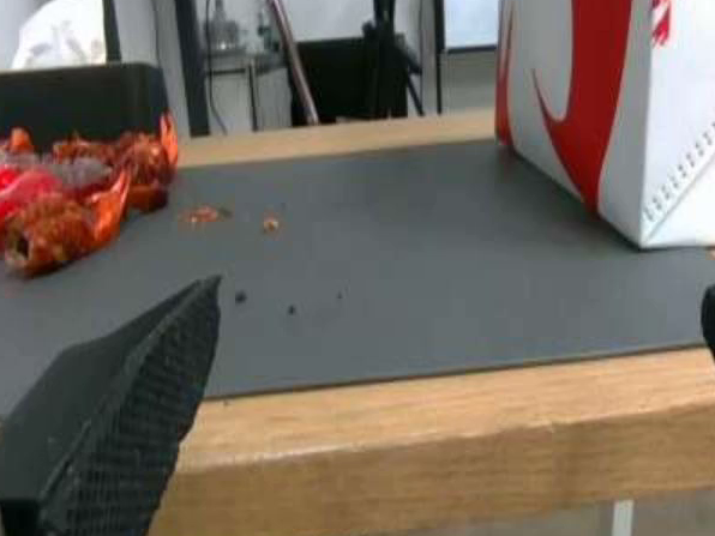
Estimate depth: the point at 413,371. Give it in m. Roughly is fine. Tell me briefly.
From the lens, the point at 413,371 is about 0.18 m away.
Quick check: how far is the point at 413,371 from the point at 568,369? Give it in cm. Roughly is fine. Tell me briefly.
The real-world distance between the point at 413,371 and the point at 568,369 is approximately 5 cm.
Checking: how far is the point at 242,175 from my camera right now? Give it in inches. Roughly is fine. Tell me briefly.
From the viewpoint of this photo, the point at 242,175 is 20 in away.
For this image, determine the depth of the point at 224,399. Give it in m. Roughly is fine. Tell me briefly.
The point at 224,399 lies at roughly 0.19 m from the camera.
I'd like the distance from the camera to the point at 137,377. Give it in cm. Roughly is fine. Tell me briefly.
The camera sees the point at 137,377 at a depth of 9 cm.
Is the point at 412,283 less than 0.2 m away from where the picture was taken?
no
